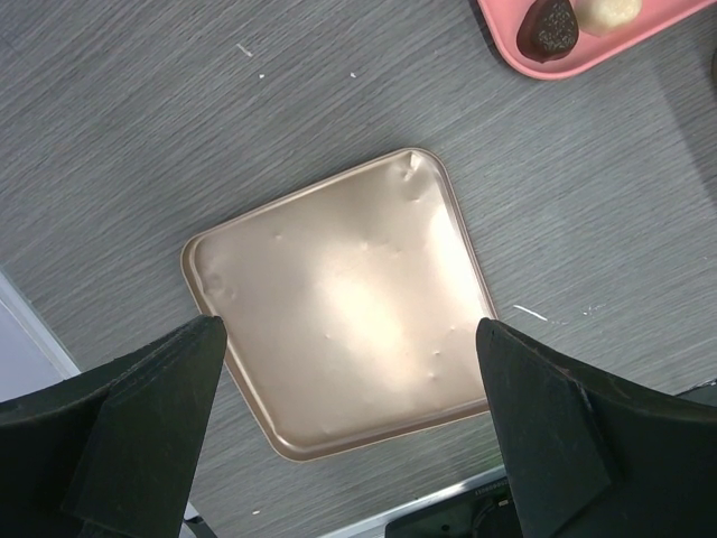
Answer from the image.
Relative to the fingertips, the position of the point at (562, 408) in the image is lower.
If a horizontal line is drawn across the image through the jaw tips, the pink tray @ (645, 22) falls above it.
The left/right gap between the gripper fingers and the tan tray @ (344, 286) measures 0.6 cm left.
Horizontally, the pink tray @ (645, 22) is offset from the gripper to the right.
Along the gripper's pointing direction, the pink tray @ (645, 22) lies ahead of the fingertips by 16.7 cm.
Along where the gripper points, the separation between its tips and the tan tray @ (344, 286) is 10.1 cm.
